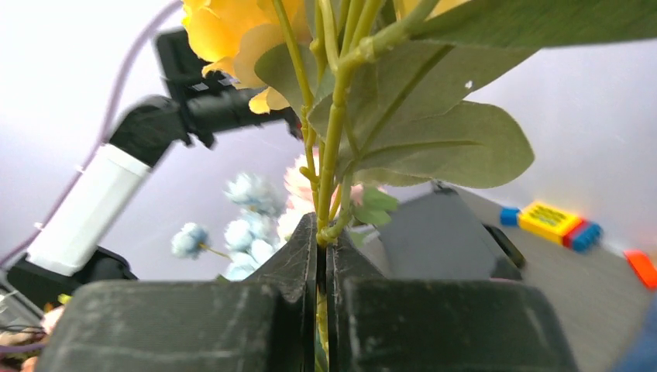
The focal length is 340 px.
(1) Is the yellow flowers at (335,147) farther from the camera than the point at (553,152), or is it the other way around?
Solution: It would be the point at (553,152).
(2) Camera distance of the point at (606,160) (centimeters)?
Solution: Looks like 59.2 cm.
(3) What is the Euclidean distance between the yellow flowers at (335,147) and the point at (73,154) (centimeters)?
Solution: approx 79.2 cm
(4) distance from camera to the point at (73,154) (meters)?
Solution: Maybe 0.682 m.
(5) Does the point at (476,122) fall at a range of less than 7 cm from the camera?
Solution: no
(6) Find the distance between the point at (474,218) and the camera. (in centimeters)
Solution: About 70.6 cm from the camera.
